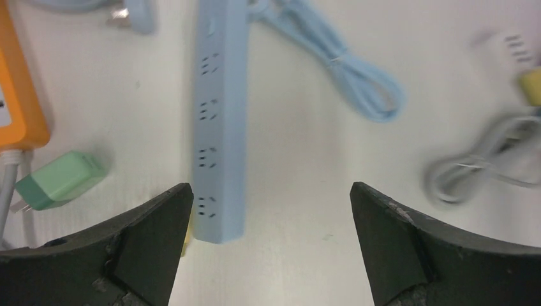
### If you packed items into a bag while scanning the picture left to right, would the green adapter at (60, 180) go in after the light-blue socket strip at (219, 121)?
no

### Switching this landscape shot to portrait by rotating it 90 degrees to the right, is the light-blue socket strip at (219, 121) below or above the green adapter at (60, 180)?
below

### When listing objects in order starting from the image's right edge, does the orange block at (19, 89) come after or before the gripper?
after

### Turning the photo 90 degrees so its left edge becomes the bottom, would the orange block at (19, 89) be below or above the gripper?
below

